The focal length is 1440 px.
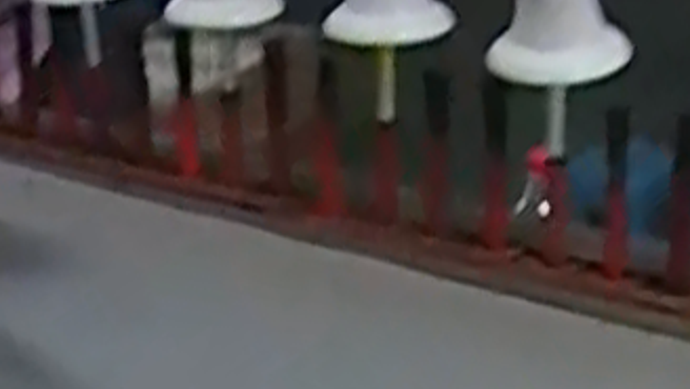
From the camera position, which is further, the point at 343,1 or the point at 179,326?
the point at 343,1

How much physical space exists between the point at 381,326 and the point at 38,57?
29.24 inches

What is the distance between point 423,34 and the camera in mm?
1206

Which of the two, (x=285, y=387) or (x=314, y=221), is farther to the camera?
(x=314, y=221)

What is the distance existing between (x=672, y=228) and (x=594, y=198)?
6.2 cm

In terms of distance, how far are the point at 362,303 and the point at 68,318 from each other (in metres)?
0.227

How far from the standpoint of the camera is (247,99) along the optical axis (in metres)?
1.393

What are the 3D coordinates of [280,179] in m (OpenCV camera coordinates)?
(-0.062, -0.014, 1.381)

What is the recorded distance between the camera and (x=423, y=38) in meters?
1.203

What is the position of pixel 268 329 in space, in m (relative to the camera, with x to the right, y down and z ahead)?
(-0.058, 0.102, 1.082)

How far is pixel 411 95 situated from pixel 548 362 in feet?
0.946

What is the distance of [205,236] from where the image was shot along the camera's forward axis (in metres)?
1.149

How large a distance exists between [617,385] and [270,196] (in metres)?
0.449

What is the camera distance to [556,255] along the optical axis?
3.766 ft

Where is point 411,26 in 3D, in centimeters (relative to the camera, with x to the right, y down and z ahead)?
(5.5, -14.0, 120.2)

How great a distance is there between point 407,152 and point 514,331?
0.764ft

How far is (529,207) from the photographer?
1.172m

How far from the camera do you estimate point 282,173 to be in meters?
1.371

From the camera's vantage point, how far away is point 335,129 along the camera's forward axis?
1276 millimetres

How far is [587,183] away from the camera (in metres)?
1.128

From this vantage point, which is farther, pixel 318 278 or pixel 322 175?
pixel 322 175
